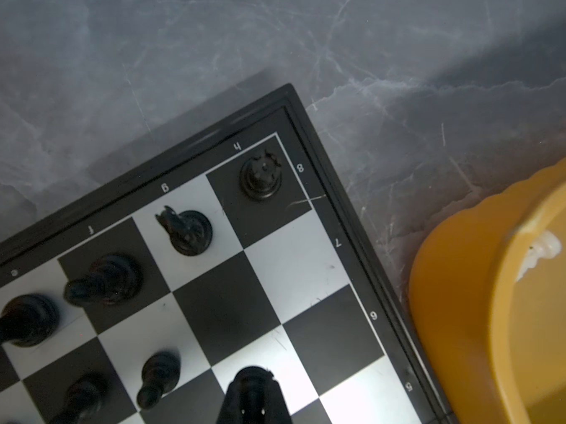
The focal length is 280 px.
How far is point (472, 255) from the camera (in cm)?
10.2
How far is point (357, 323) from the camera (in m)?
0.128
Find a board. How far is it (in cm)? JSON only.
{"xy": [282, 301], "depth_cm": 12.5}
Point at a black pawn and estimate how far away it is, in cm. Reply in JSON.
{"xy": [161, 368], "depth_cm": 11.5}
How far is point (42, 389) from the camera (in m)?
0.119
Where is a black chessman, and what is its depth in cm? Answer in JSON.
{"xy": [109, 286], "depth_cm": 10.4}
